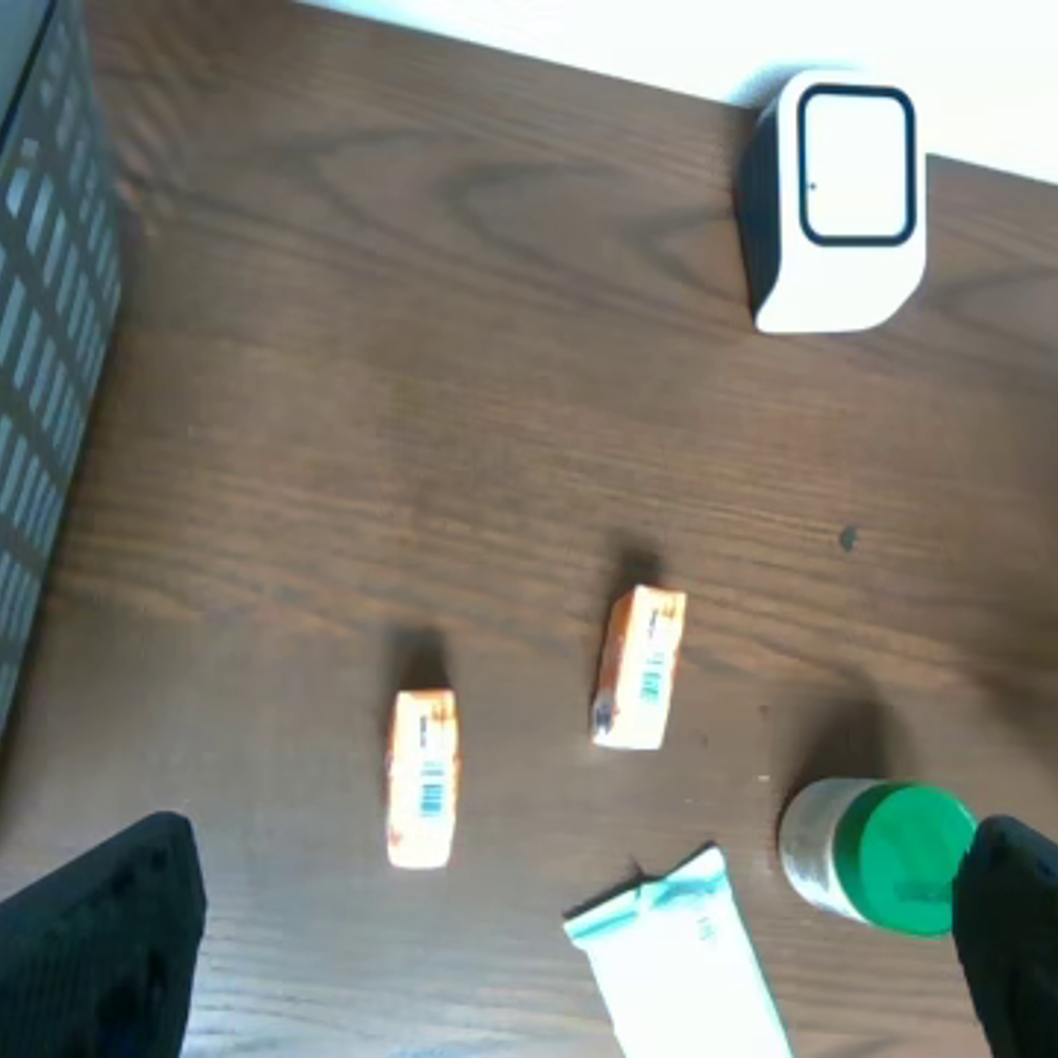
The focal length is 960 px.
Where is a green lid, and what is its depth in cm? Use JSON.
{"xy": [906, 827], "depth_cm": 42.9}
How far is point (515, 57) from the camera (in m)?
0.56
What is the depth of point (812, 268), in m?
0.51
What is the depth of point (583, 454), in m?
0.52
